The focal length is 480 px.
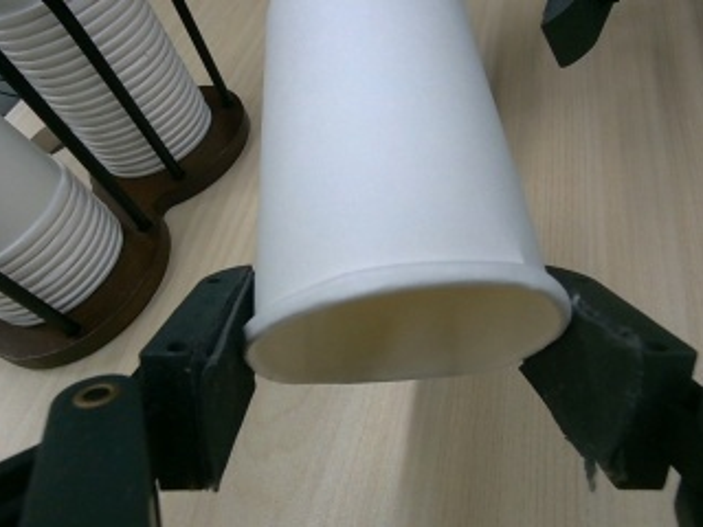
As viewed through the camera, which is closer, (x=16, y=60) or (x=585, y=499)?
(x=585, y=499)

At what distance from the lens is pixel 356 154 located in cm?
7.1

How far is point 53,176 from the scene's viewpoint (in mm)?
215

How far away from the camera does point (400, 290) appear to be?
2.42 inches

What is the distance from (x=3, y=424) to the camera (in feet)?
0.712

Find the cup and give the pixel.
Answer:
(387, 174)

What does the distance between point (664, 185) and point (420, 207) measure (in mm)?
194

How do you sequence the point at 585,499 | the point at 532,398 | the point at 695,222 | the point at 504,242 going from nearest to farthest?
the point at 504,242 → the point at 585,499 → the point at 532,398 → the point at 695,222

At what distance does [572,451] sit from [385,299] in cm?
12.8

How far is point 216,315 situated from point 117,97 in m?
0.197

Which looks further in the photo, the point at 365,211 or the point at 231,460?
the point at 231,460

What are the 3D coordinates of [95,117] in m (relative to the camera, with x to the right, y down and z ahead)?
(-0.134, -0.077, 0.249)

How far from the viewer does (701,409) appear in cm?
6.1

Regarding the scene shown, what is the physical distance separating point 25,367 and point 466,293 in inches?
9.69

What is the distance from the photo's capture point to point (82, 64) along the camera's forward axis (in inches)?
8.91

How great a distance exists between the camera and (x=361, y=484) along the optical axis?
16.6 centimetres

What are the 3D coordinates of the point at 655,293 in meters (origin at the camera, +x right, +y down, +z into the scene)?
(0.117, 0.011, 0.181)

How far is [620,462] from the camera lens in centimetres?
6.9
